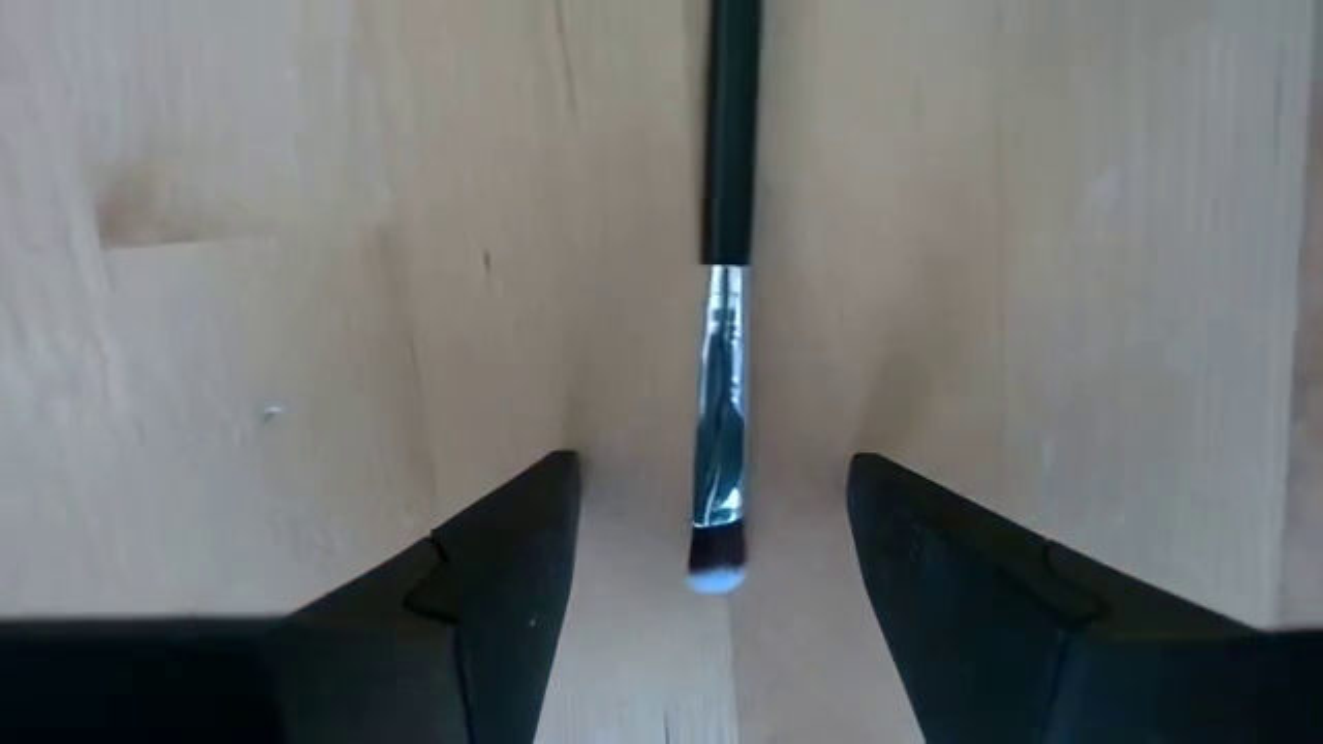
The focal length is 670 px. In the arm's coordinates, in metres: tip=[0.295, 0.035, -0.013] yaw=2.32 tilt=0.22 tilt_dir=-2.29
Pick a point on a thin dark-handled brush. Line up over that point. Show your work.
Thin dark-handled brush: at (728, 125)
Spot straight below the gripper: (722, 481)
Error right in the picture ≈ -0.001 m
Error up in the picture ≈ 0.055 m
Picture right, in the arm's axes = (cos(yaw), sin(yaw)) = (cos(2.32), sin(2.32)) = (-0.681, 0.732)
Picture up, in the arm's axes = (-sin(yaw), cos(yaw)) = (-0.732, -0.681)
Move = error right × picture right + error up × picture up = -0.001 × (-0.681, 0.732) + 0.055 × (-0.732, -0.681) = (-0.040, -0.038) m
Goal = tip + move = (0.295, 0.035) + (-0.040, -0.038) = (0.255, -0.003) m
Length of the move = √((-0.040)² + (-0.038)²) = 0.055 m
Lined up to begin with (within 0.02 m)? 0.055 ≥ 0.02, so no
